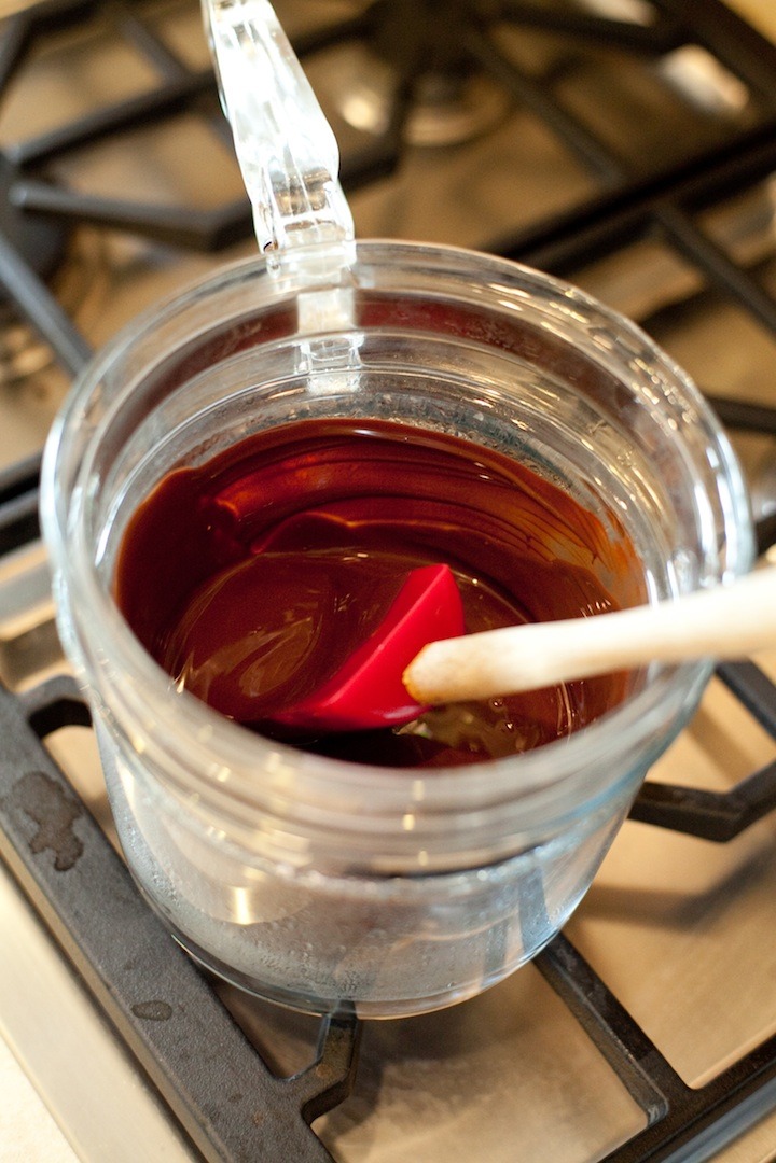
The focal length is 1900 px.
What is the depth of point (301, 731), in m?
0.460
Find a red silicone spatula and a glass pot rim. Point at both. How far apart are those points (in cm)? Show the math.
Red silicone spatula: pixel (384, 660), depth ≈ 45.8 cm
Glass pot rim: pixel (320, 774), depth ≈ 38.3 cm
Offset across the image ≈ 2.4 cm
Depth offset = 45.8 - 38.3 = 7.5 cm
Straight-line distance = sqrt(offset across the image^2 + depth offset^2) = sqrt(2.4^2 + 7.5^2) = 7.9 cm
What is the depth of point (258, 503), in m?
0.504
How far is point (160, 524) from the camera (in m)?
0.480
